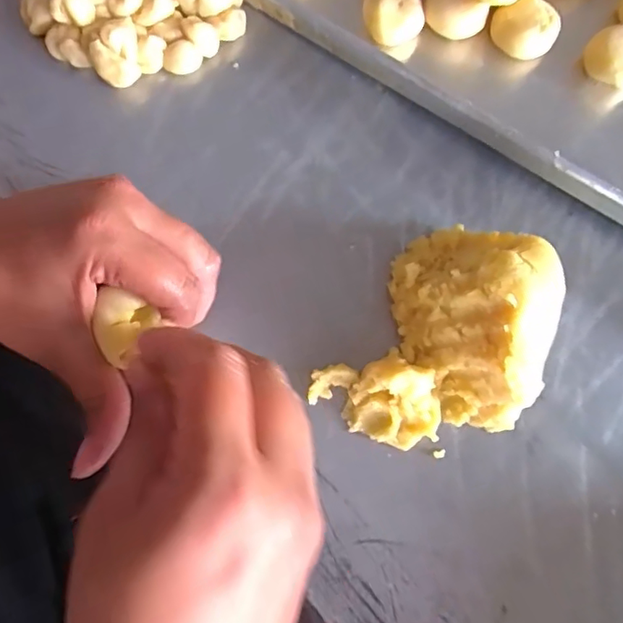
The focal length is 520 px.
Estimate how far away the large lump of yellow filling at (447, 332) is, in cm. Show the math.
Opposite edges: (311, 374), (543, 372)
Physical size ≈ 11.4 cm
Apparent size = √((543 - 311)² + (374 - 372)²) = 232 px
Depth = focal length × physical size / apparent size = 520 × 11.4 / 232 = 25.6 cm
